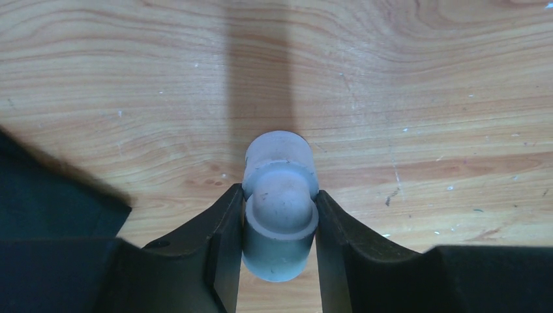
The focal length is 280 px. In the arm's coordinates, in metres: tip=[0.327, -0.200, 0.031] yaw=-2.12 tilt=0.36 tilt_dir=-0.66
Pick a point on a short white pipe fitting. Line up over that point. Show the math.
Short white pipe fitting: pixel (281, 182)
Where the gripper would land: (280, 194)
Gap right in the image ≈ -0.001 m
Gap up in the image ≈ 0.021 m
Image right, in the arm's axes = (cos(yaw), sin(yaw)) = (cos(-2.12), sin(-2.12)) = (-0.522, -0.853)
Image up, in the arm's axes = (-sin(yaw), cos(yaw)) = (0.853, -0.522)
Move = gap right × image right + gap up × image up = -0.001 × (-0.522, -0.853) + 0.021 × (0.853, -0.522) = (0.018, -0.010) m
Goal = tip + move = (0.327, -0.200) + (0.018, -0.010) = (0.345, -0.210) m
Length of the move = √(0.018² + (-0.010)²) = 0.021 m
Lined up to begin with (within 0.02 m)? 0.021 ≥ 0.02, so no
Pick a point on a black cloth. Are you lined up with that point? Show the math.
Black cloth: pixel (54, 208)
Where the gripper would land: (280, 194)
Gap right in the image ≈ -0.126 m
Gap up in the image ≈ -0.011 m
Image right, in the arm's axes = (cos(yaw), sin(yaw)) = (cos(-2.12), sin(-2.12)) = (-0.522, -0.853)
Image up, in the arm's axes = (-sin(yaw), cos(yaw)) = (0.853, -0.522)
Move = gap right × image right + gap up × image up = -0.126 × (-0.522, -0.853) + (-0.011) × (0.853, -0.522) = (0.056, 0.113) m
Goal = tip + move = (0.327, -0.200) + (0.056, 0.113) = (0.383, -0.087) m
Length of the move = √(0.056² + 0.113²) = 0.126 m
Lined up (within 0.02 m)? 0.126 ≥ 0.02, so no
